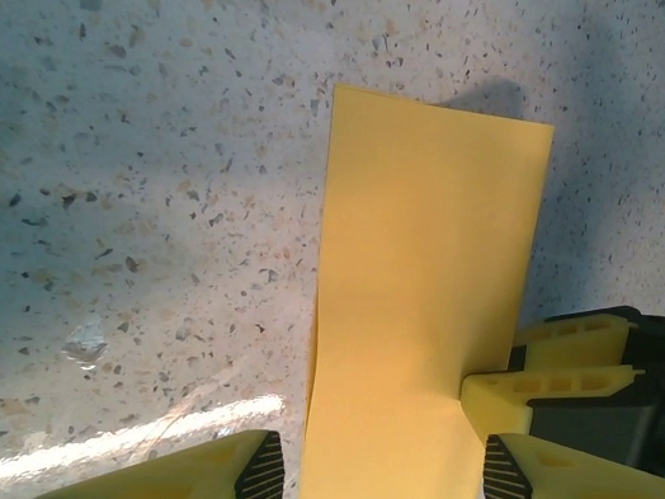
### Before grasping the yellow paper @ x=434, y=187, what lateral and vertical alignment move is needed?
right 0.016 m and up 0.023 m

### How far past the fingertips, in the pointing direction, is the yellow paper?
around 0.092 m

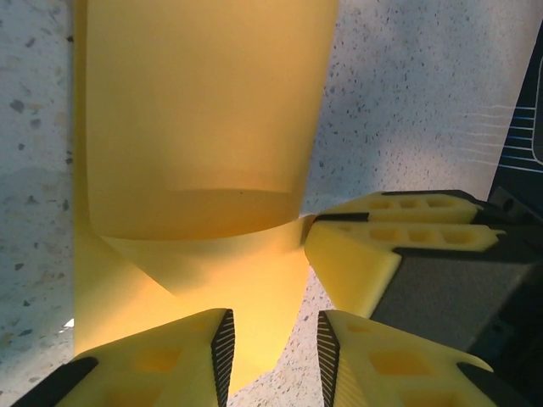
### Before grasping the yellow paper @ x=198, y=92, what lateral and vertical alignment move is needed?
left 0.024 m and up 0.057 m

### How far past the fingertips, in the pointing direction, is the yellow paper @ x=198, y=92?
around 0.038 m

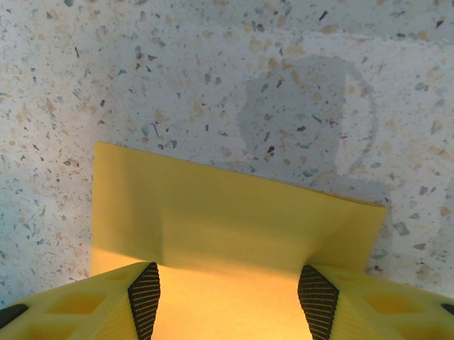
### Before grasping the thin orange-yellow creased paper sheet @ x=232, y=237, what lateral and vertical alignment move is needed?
right 0.000 m and up 0.012 m

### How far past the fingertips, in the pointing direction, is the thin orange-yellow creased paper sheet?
around 0.006 m

